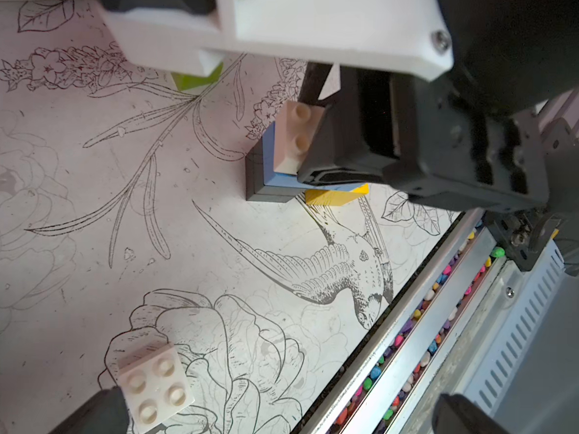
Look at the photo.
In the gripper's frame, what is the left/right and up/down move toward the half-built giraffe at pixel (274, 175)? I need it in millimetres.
Left: 5 mm, up: 29 mm
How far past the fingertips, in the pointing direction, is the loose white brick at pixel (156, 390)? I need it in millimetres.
60 mm
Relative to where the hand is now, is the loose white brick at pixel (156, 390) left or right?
Left
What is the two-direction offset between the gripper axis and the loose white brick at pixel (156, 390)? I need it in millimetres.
Left: 68 mm, down: 68 mm
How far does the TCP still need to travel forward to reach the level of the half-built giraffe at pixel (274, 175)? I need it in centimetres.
11.3 cm
